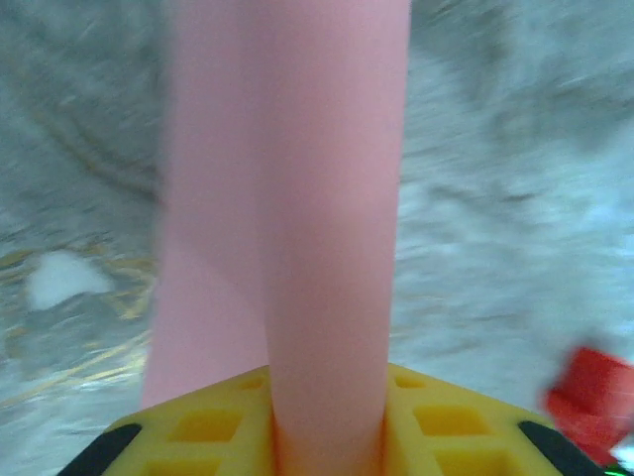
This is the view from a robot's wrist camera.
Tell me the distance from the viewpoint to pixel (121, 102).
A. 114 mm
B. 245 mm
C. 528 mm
A

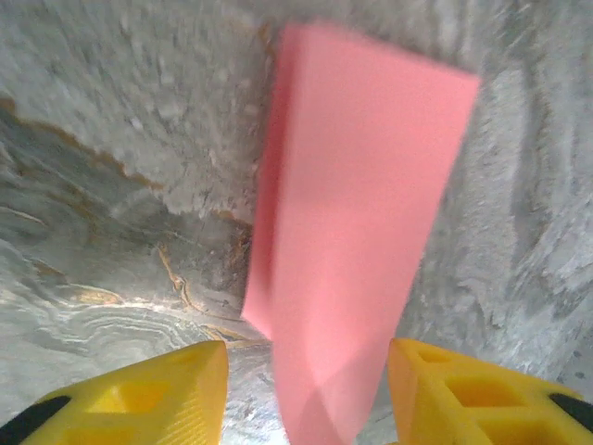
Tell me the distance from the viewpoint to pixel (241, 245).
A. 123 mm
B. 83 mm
A

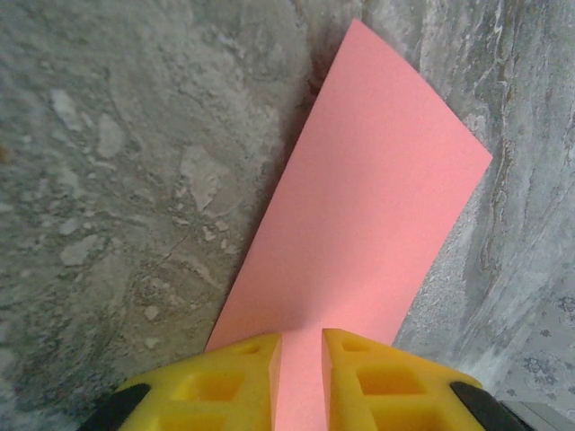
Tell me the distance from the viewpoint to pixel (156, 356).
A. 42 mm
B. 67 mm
B

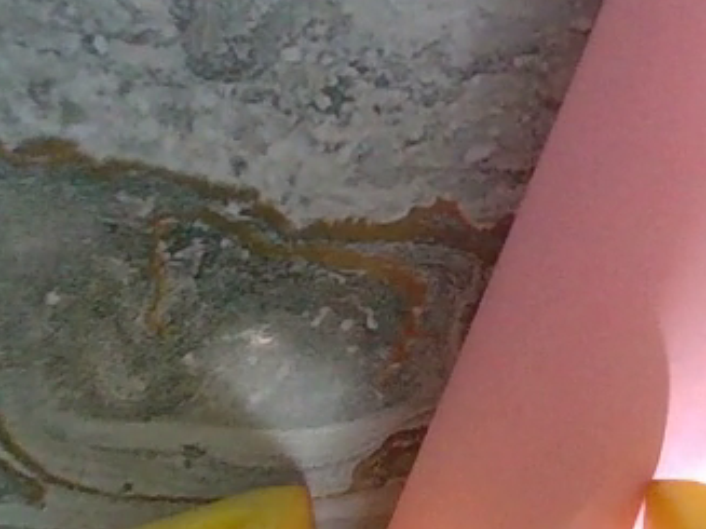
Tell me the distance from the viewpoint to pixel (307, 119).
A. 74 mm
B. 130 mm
A

